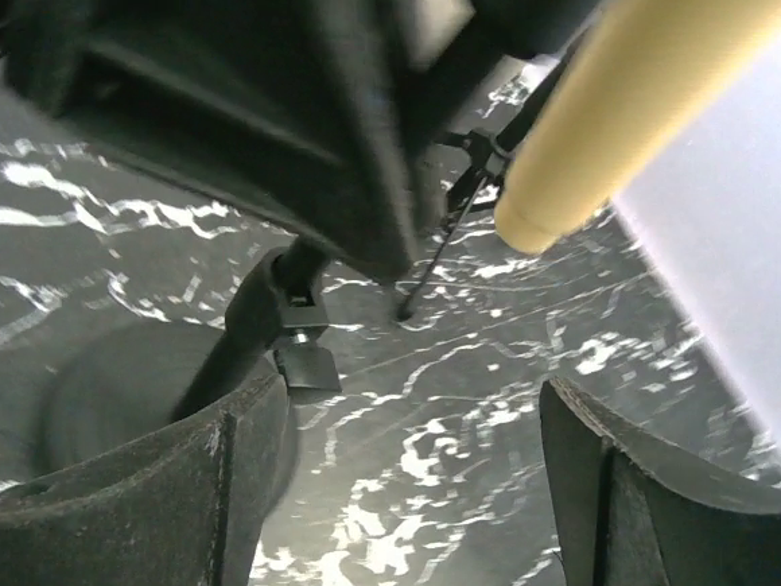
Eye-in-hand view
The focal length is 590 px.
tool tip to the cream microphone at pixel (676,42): 9.9 cm
